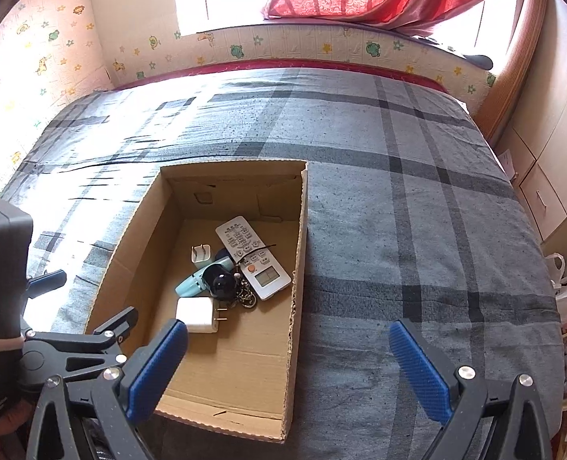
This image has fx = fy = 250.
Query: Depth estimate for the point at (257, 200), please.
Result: About 35.6 centimetres
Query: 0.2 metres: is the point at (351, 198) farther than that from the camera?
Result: Yes
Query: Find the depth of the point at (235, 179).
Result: About 32.5 centimetres
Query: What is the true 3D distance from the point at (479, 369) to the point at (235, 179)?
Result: About 43.0 centimetres
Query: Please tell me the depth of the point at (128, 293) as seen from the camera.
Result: About 25.0 centimetres
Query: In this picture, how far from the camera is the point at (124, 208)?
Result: About 43.5 centimetres
